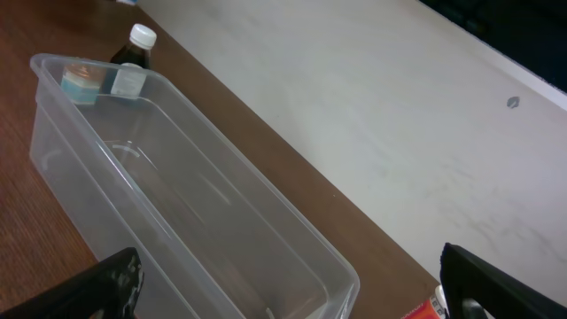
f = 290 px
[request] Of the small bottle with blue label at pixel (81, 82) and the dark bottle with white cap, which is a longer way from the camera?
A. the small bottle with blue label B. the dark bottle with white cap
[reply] B.
